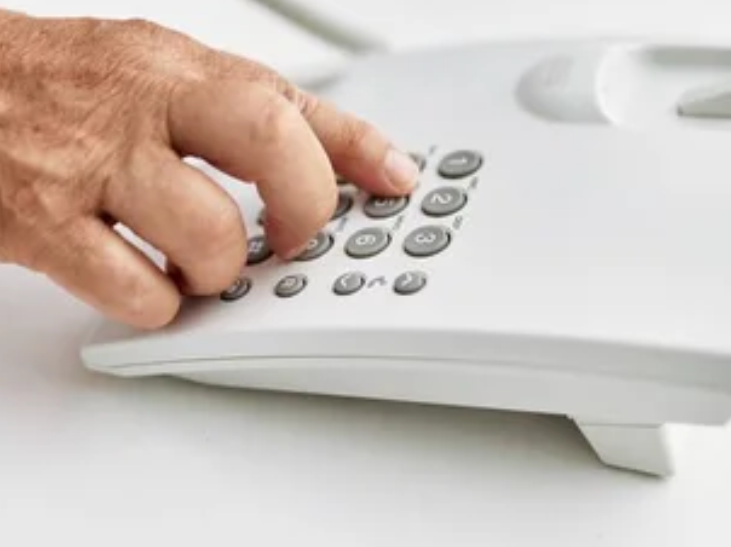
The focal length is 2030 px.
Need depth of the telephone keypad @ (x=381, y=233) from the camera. 0.459 m
